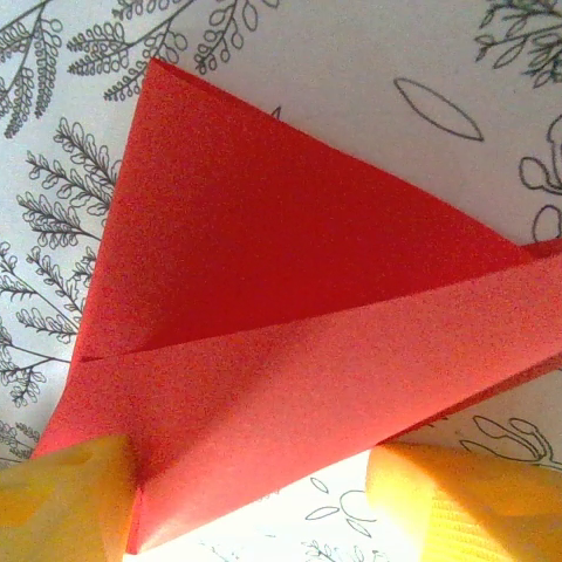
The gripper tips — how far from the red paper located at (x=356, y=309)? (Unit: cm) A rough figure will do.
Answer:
It's 4 centimeters.
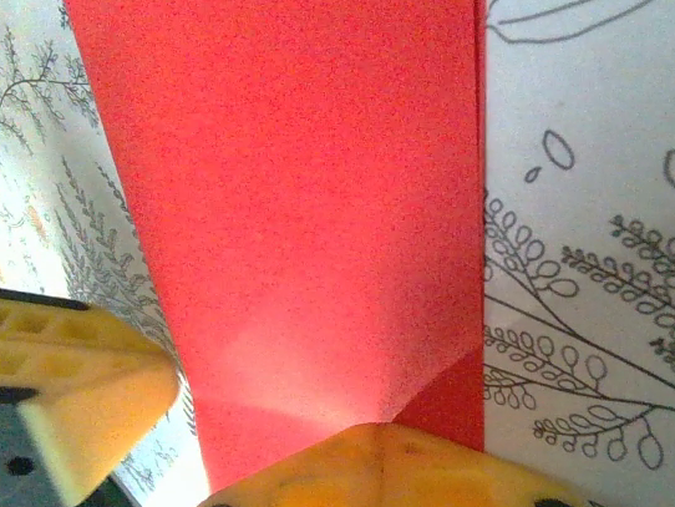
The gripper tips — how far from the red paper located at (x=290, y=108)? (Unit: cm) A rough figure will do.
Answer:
It's 6 centimeters.
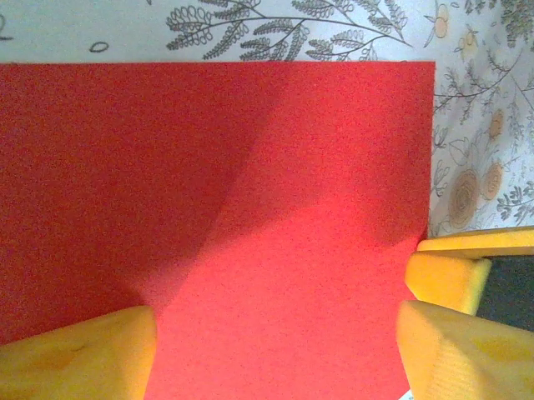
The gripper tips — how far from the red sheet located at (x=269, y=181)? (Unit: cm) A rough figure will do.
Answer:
It's 4 centimeters.
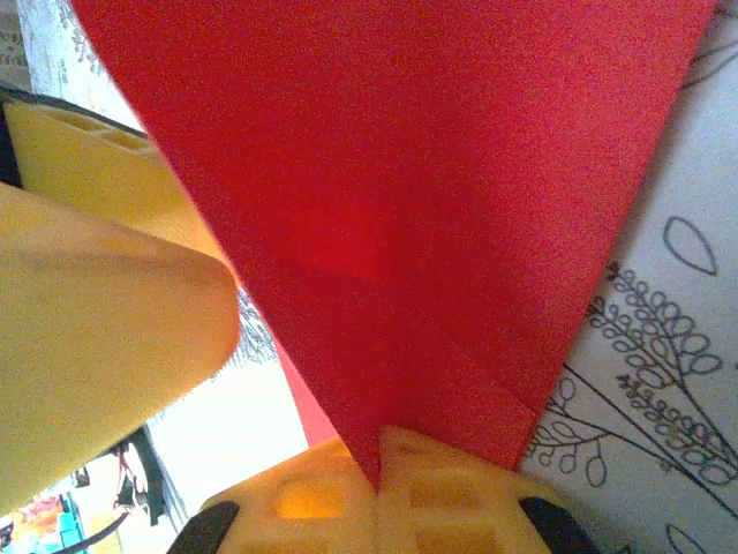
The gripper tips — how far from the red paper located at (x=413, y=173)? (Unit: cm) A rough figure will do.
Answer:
It's 6 centimeters.
